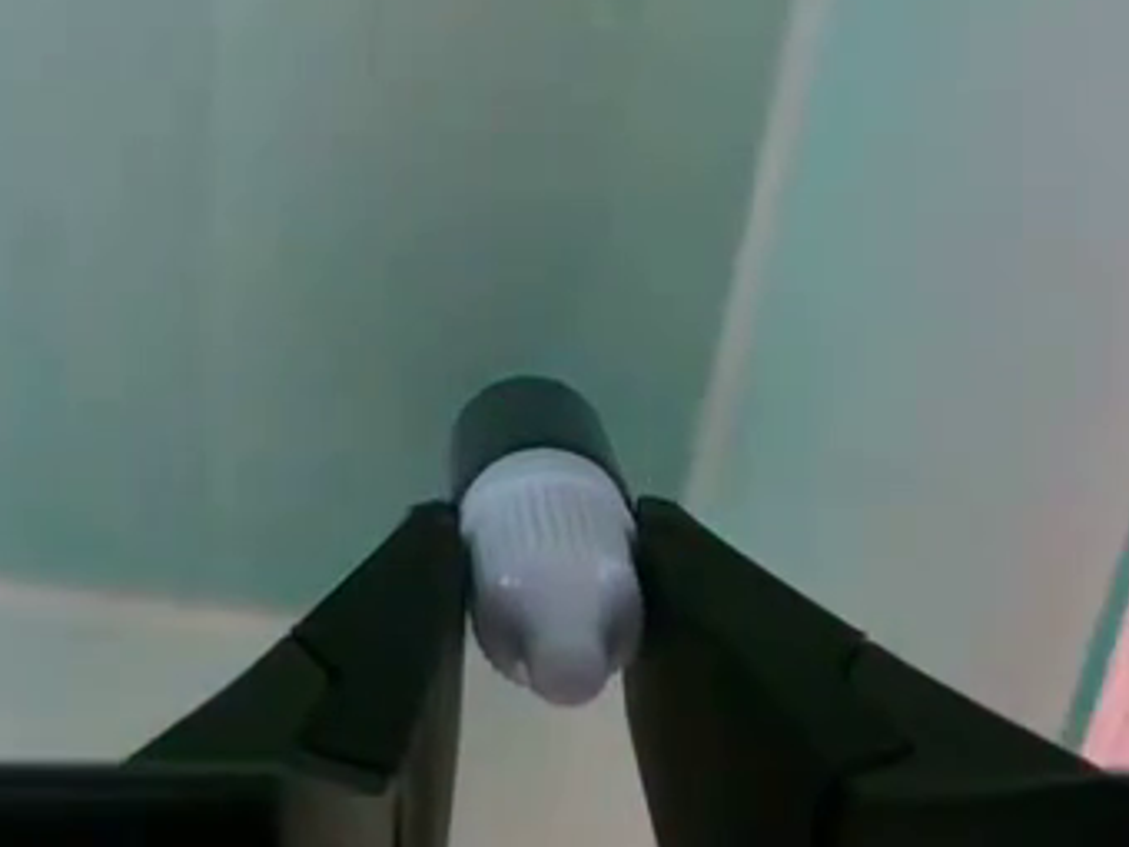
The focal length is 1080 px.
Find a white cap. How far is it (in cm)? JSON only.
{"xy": [546, 509], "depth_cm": 10.0}
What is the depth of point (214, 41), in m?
0.123
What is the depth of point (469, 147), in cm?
12.8
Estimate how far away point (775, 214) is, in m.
0.132
